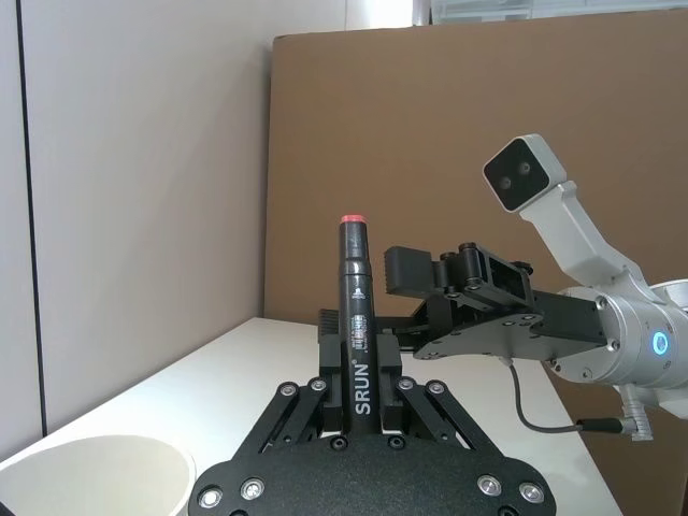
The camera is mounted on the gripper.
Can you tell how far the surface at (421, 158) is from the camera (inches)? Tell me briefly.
The camera sees the surface at (421, 158) at a depth of 27.0 in.

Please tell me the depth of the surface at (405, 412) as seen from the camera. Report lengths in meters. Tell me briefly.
Looking through the camera, the surface at (405, 412) is about 0.148 m away.

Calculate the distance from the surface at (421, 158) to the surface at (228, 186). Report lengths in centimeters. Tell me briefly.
Between the surface at (421, 158) and the surface at (228, 186), the distance is 31.6 cm.

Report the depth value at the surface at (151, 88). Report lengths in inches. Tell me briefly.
The range from the camera to the surface at (151, 88) is 19.4 in.

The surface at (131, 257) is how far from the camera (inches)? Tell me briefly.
The depth of the surface at (131, 257) is 19.5 in.

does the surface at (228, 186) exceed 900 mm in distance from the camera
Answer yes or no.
no

